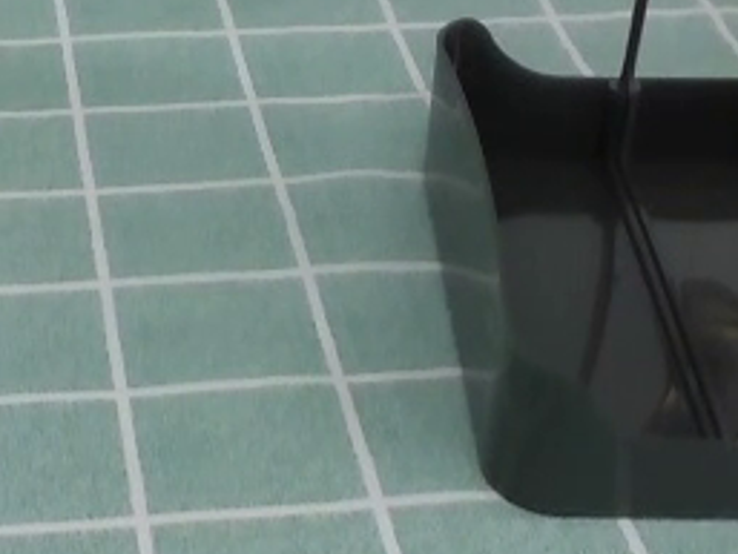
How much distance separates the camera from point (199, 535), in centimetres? I'd estimate 36.1 cm.
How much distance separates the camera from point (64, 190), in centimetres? I'd estimate 47.0 cm.
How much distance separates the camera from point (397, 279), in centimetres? I'd estimate 44.7 cm.
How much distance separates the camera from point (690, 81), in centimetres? I'd estimate 51.3 cm.
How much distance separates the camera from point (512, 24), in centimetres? I'd estimate 56.7 cm.
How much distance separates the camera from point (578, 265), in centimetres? I'd estimate 47.6 cm.
